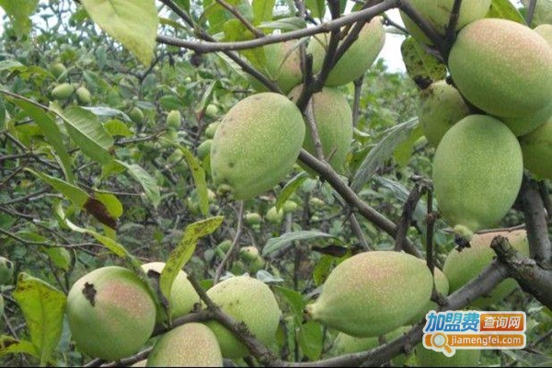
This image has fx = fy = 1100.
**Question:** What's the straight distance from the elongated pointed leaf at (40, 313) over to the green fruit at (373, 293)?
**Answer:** 26.2 cm

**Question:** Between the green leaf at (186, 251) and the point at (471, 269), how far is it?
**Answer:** 28.7 cm

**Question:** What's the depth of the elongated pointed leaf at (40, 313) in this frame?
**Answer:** 86.7 cm

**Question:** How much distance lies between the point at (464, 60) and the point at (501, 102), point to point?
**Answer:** 4.5 cm

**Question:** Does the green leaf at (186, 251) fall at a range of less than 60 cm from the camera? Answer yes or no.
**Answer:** No

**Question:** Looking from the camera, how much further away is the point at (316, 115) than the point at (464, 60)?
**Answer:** 17.8 cm

